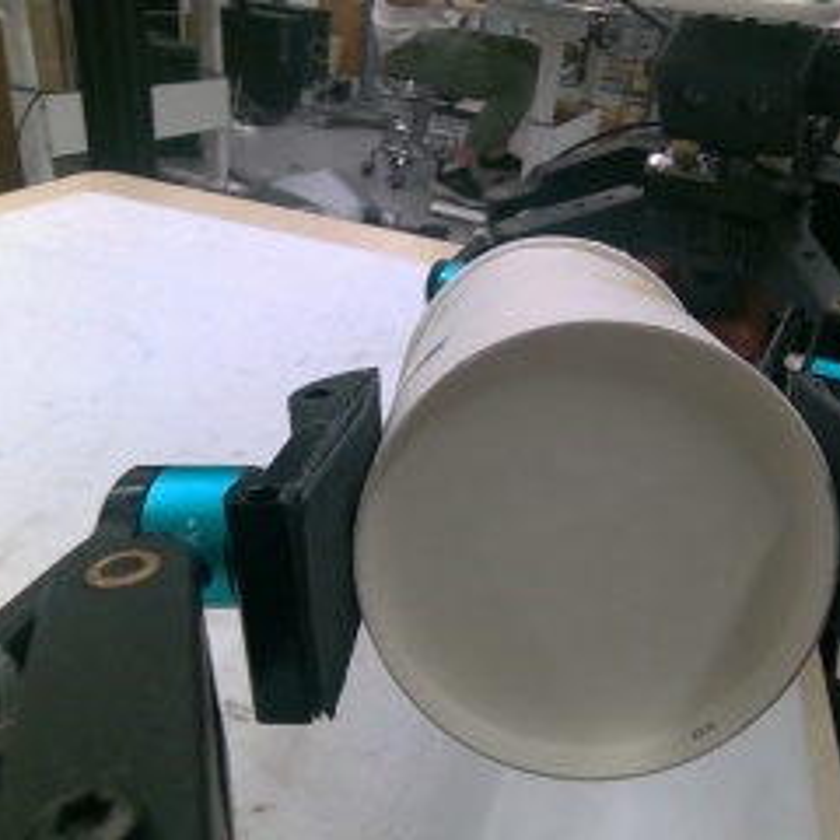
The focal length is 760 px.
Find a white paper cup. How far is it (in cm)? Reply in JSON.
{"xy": [600, 533], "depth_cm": 8.2}
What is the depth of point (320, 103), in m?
4.299
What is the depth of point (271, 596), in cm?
7.5
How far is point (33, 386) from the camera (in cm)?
33.2
